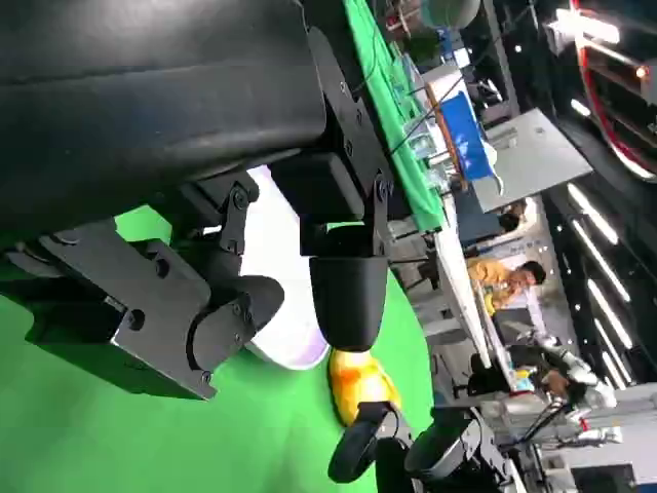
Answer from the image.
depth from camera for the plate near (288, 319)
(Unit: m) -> Roughly 0.36 m.
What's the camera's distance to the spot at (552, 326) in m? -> Roughly 5.17 m.
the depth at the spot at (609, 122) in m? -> Roughly 4.92 m.
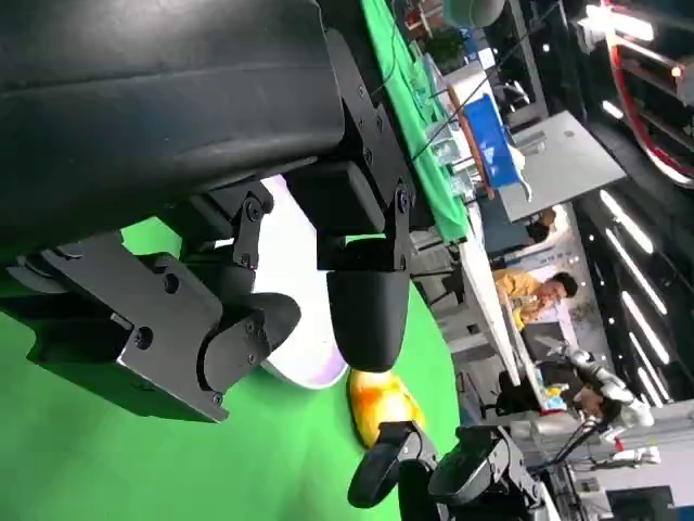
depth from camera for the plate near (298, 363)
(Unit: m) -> Roughly 0.33 m.
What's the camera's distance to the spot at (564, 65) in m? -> Roughly 5.35 m.
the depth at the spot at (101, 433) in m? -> Roughly 0.18 m.
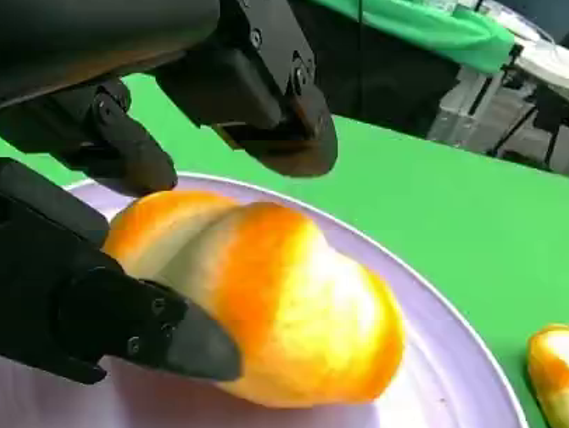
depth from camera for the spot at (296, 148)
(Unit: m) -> Roughly 0.15 m.
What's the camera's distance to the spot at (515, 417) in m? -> Roughly 0.20 m.
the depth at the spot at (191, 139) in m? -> Roughly 0.36 m.
